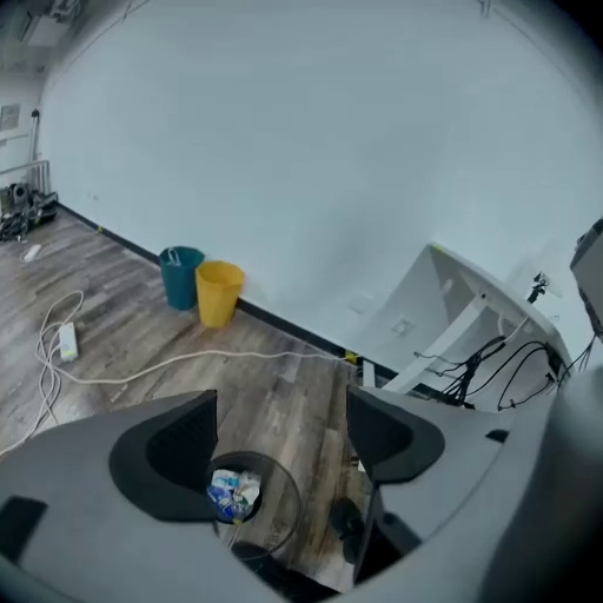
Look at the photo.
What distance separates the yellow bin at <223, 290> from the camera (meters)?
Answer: Around 0.789 meters.
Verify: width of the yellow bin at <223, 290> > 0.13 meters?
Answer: yep
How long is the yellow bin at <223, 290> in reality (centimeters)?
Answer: Somewhere around 35.5 centimeters.
